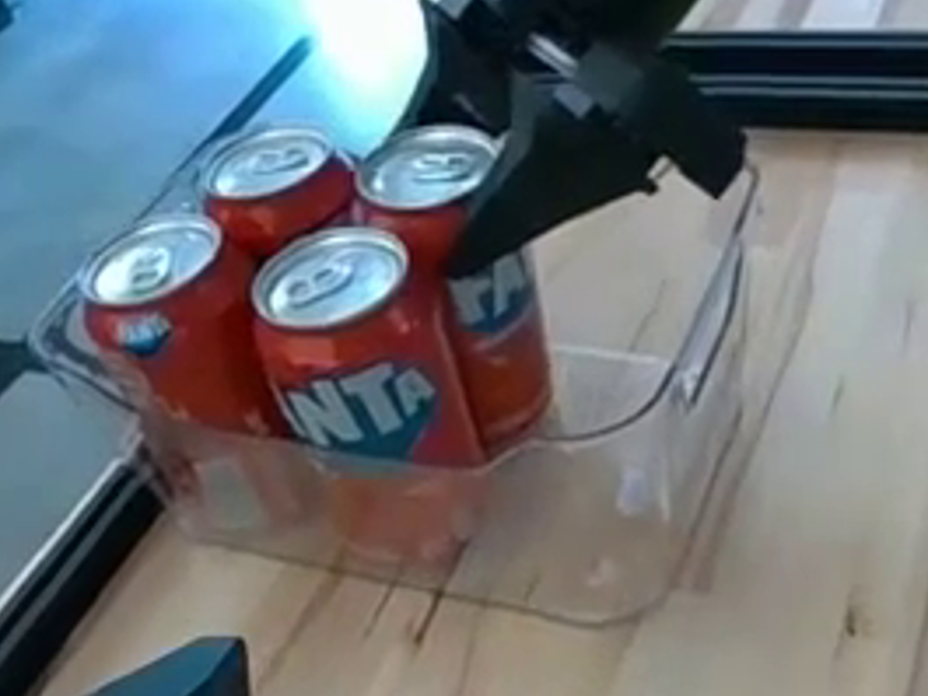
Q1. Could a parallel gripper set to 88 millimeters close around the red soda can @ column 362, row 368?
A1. Yep

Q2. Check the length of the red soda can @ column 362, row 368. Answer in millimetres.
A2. 127 millimeters

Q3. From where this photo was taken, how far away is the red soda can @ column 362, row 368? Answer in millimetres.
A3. 378 millimeters

